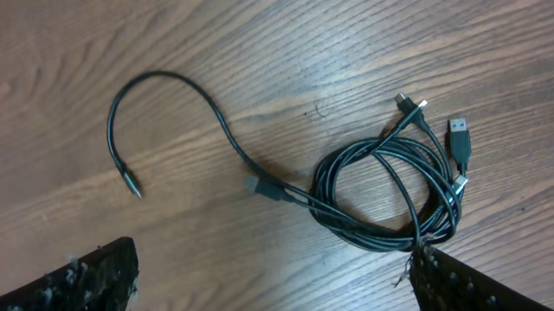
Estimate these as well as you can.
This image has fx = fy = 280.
(1) is the surface at <316, 51> closer than 500 millimeters to the camera
Return a boolean.
Solution: true
(2) The surface at <494, 83> vs the surface at <520, 295>, which is nearer the lens?
Solution: the surface at <520, 295>
(3) What's the distance to the surface at <101, 43> from the camera position? Measure in millimeters.
Solution: about 277 millimeters
(4) What's the depth to the surface at <192, 27>? Measure in millimeters.
Solution: about 266 millimeters
